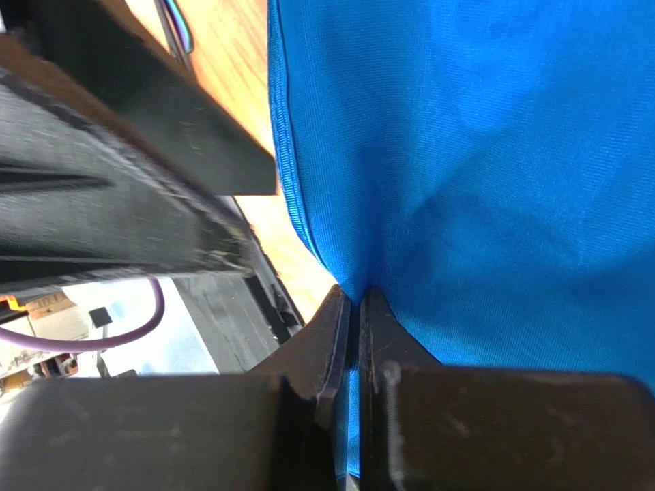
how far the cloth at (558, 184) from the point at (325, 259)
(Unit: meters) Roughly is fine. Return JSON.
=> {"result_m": 0.06}
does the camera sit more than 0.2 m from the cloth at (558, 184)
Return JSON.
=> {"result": false}
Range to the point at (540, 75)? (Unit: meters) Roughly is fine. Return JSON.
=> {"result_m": 0.10}
